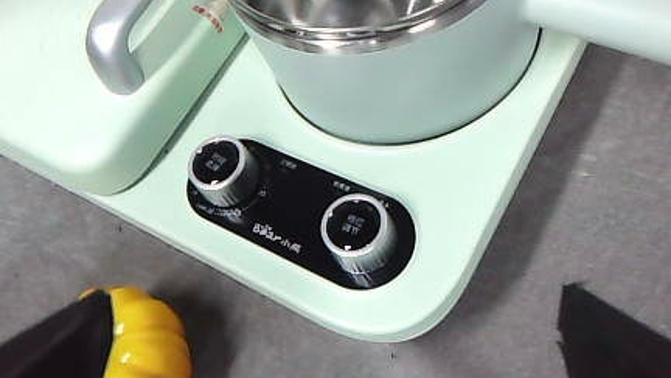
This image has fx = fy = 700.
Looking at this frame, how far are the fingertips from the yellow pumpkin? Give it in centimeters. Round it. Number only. 26
